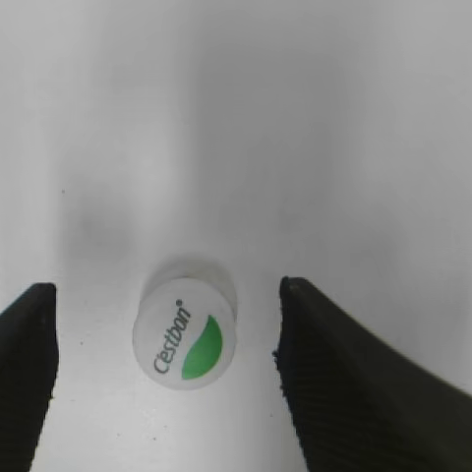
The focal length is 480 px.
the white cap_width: 0.029 m
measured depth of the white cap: 0.133 m
